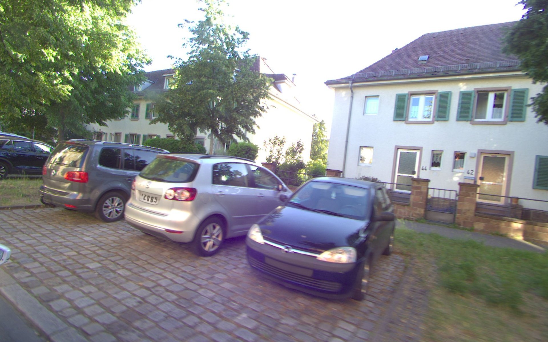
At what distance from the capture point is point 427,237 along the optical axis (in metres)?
7.16

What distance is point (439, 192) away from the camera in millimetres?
13438

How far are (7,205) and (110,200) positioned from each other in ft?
7.95

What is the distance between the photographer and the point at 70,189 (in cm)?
545

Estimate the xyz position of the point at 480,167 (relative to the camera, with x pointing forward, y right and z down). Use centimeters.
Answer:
(1276, 930, -47)

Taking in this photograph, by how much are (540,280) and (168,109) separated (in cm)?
1094

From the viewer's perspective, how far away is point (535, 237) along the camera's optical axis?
8633 mm

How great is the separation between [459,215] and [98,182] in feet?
35.1

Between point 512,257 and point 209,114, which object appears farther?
point 209,114

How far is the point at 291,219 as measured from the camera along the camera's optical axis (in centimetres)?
385

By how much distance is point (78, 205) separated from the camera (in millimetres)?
5387

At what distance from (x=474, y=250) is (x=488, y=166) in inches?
349

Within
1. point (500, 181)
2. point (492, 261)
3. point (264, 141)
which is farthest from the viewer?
point (264, 141)

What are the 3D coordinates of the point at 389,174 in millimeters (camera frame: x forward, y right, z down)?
(14631, 5946, -194)

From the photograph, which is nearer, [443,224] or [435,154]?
[443,224]

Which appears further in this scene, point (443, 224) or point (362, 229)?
point (443, 224)

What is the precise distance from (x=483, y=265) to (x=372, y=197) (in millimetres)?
2886

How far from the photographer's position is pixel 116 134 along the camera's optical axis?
2844cm

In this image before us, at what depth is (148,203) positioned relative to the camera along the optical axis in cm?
442

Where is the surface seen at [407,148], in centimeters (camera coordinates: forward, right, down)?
(1429, 670, -145)

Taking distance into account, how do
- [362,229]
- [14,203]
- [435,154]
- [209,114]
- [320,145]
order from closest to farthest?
[362,229]
[14,203]
[209,114]
[435,154]
[320,145]

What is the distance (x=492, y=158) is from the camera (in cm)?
1258

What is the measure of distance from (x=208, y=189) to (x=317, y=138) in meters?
34.4
